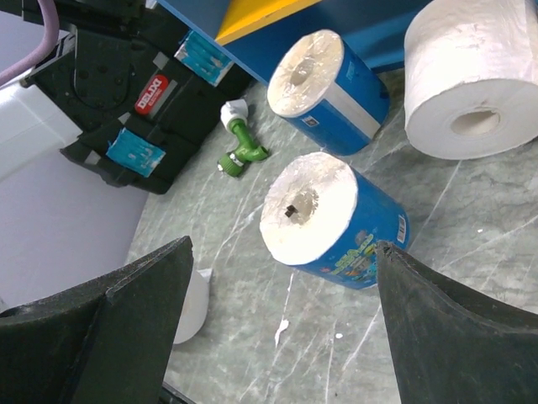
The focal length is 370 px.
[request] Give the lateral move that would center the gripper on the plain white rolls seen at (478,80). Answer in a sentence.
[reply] The lateral offset of the plain white rolls seen at (478,80) from the gripper fingertips is 5.2 inches to the right.
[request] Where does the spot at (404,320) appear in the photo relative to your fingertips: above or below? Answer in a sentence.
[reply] In the photo, the spot at (404,320) is below the fingertips.
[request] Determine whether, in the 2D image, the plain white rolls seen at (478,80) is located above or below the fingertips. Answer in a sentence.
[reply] In the 2D image, the plain white rolls seen at (478,80) is above the fingertips.
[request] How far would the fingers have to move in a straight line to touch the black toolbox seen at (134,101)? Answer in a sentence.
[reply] Measured at the fingertips, my distance to the black toolbox seen at (134,101) is 8.8 inches.
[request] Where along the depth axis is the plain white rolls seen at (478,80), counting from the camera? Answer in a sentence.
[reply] The distance from the camera to the plain white rolls seen at (478,80) is 10.0 inches.
